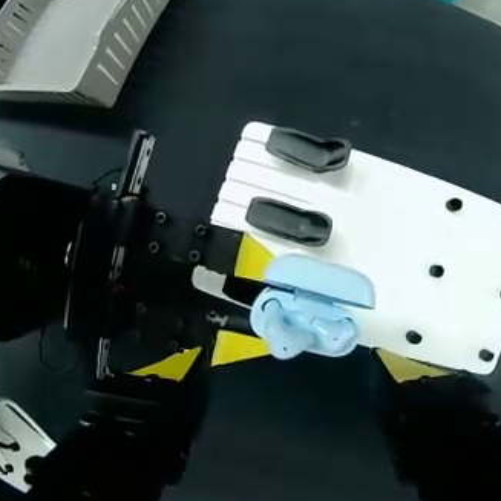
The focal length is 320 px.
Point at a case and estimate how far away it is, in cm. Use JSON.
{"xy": [305, 311], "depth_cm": 13.3}
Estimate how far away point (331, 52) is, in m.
0.294
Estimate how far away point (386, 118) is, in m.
0.283
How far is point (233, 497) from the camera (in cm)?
26.6
